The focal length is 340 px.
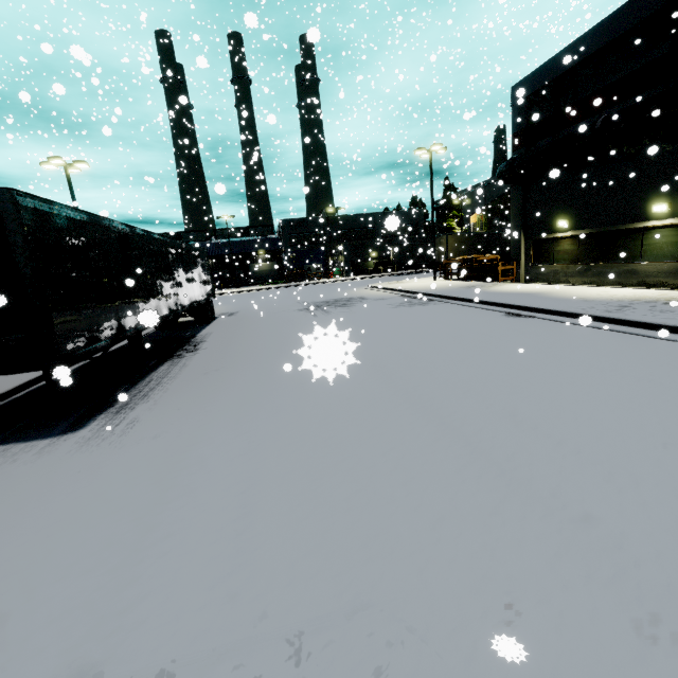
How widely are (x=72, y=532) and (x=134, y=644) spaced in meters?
1.76

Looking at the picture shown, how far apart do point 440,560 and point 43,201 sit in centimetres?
799

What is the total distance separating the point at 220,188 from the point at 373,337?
7.14 metres

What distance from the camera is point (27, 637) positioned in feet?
8.07

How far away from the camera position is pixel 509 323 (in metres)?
10.9

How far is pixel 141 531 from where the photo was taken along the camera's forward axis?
134 inches

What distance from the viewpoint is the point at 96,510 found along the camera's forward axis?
3.80 m

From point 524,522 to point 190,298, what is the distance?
14.6 metres

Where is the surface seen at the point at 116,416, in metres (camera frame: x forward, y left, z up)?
(6.46, 4.25, -1.48)

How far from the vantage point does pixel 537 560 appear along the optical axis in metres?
2.64

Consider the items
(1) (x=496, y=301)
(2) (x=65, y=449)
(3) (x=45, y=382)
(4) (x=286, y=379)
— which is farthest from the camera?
(1) (x=496, y=301)

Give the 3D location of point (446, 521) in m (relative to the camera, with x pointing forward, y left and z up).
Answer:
(3.11, -0.99, -1.68)

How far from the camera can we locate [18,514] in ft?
12.6

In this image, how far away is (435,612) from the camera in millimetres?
2332

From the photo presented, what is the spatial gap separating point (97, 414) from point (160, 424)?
5.86 feet

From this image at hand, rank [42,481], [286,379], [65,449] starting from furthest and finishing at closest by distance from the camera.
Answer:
[286,379], [65,449], [42,481]

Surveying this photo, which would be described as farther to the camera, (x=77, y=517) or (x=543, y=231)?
(x=543, y=231)

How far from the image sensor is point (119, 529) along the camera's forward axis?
345 cm

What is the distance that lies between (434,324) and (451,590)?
1006 cm

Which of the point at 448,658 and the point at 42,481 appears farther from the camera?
the point at 42,481

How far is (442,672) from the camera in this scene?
78.8 inches

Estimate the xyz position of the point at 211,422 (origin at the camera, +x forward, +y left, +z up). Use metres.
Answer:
(5.78, 2.18, -1.42)
